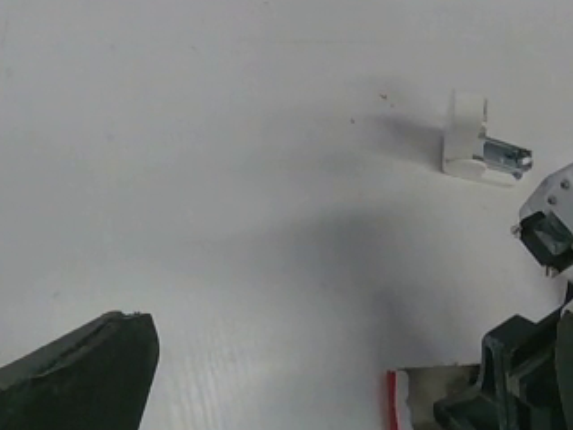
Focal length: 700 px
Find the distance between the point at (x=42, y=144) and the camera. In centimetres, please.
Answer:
About 34.3 centimetres.
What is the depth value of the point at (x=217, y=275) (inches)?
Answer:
About 14.1 inches.
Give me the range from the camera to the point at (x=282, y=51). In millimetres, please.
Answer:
About 400 millimetres.
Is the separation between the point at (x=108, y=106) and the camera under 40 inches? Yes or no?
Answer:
Yes.
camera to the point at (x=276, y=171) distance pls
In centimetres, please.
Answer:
About 38.2 centimetres.
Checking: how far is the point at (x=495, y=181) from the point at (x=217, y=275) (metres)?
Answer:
About 0.184 metres.
